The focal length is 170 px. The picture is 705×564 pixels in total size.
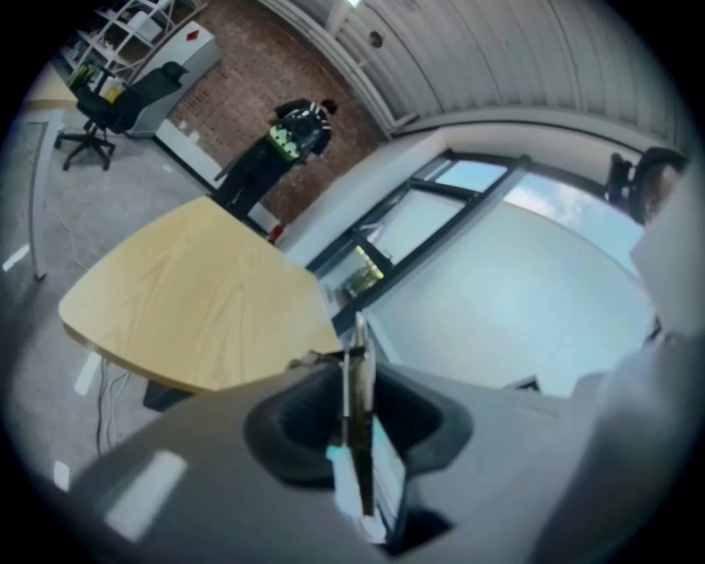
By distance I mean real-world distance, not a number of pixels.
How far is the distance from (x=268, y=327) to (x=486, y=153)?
7.399ft

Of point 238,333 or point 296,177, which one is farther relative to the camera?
point 296,177

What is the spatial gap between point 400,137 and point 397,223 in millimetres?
1751

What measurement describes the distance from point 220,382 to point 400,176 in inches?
79.31

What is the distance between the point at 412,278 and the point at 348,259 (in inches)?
39.69

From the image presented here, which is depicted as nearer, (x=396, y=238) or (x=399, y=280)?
(x=399, y=280)

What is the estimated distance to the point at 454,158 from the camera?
150.7 centimetres

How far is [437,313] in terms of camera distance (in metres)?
0.84

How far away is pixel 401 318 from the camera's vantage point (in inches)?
37.67

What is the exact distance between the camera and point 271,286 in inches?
18.84

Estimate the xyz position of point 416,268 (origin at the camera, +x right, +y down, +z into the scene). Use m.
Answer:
(0.397, -0.088, 1.004)

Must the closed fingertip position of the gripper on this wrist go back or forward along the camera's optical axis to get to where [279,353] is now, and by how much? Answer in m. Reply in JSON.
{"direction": "forward", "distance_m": 0.218}

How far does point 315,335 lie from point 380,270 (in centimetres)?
79.1

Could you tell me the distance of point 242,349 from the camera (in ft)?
0.85

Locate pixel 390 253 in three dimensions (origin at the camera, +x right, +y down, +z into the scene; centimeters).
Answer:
(31.5, -24.3, 139.7)

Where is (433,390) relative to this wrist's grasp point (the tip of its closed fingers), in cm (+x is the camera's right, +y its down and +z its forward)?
(3.1, -0.1, -4.2)

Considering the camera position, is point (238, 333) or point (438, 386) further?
point (238, 333)

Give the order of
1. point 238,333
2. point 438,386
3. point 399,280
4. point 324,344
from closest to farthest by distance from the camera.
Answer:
point 438,386
point 238,333
point 324,344
point 399,280

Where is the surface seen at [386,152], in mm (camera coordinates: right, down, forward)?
(429, -1726, 1859)

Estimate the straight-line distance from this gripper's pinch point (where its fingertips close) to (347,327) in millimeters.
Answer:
1037

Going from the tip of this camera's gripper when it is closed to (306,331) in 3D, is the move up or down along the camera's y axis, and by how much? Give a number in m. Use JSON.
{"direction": "down", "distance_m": 0.092}

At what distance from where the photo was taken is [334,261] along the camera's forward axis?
1871 millimetres

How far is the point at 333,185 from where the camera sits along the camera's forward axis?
2.38 meters

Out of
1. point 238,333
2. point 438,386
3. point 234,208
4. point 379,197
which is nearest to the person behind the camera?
point 438,386

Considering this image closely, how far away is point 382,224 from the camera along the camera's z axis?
69.36 inches

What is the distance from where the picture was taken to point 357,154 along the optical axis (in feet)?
7.47

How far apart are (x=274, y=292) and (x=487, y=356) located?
89.3 centimetres
